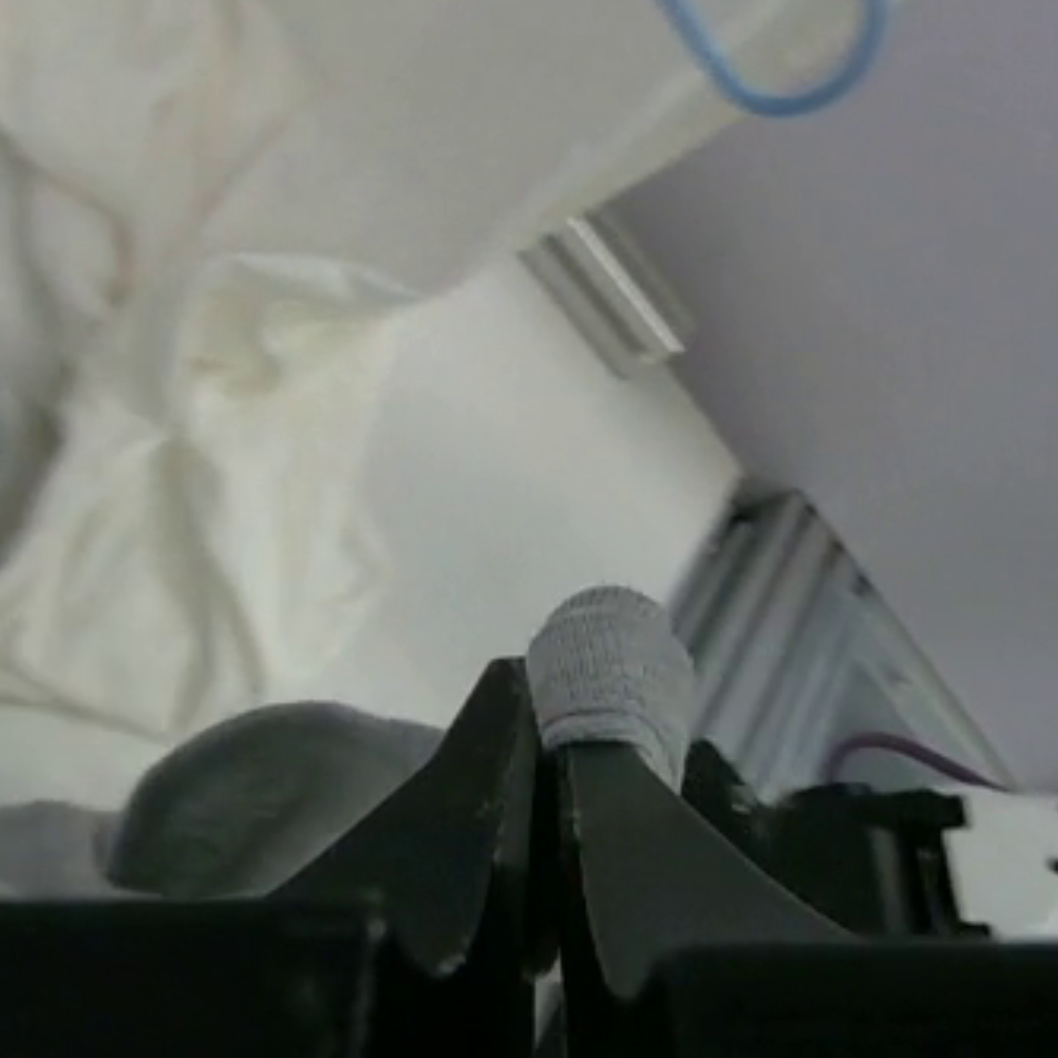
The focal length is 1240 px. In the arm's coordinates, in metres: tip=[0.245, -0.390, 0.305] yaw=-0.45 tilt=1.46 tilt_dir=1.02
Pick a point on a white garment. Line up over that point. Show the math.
White garment: at (308, 36)
Where the gripper would land: (540, 690)
Error right in the image ≈ 0.043 m (measured parallel to the ground, though from here the point appears left of the landing spot)
Error up in the image ≈ 0.343 m
Image right, in the arm's axes = (cos(yaw), sin(yaw)) = (cos(-0.45), sin(-0.45)) = (0.900, -0.435)
Image up, in the arm's axes = (-sin(yaw), cos(yaw)) = (0.435, 0.900)
Move = error right × image right + error up × image up = 0.043 × (0.900, -0.435) + 0.343 × (0.435, 0.900) = (0.188, 0.290) m
Target = tip + move = (0.245, -0.390) + (0.188, 0.290) = (0.433, -0.100) m
Length of the move = √(0.188² + 0.290²) = 0.346 m
Lined up before moving (within 0.02 m)? 0.346 ≥ 0.02, so no
